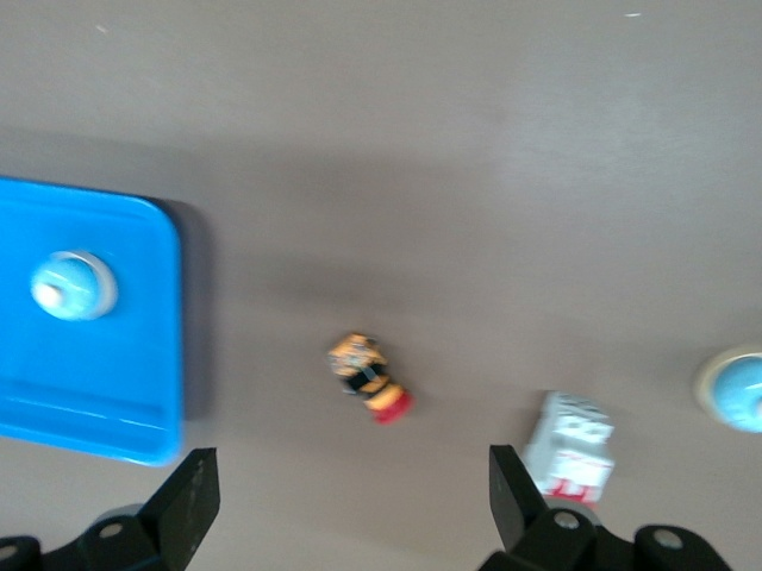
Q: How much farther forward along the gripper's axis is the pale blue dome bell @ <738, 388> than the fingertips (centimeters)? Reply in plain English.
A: Looking down the gripper's axis, the fingertips are behind the pale blue dome bell @ <738, 388> by 17.2 cm.
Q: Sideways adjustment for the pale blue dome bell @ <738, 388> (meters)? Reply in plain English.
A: The left/right gap between the gripper fingers and the pale blue dome bell @ <738, 388> measures 0.278 m right.
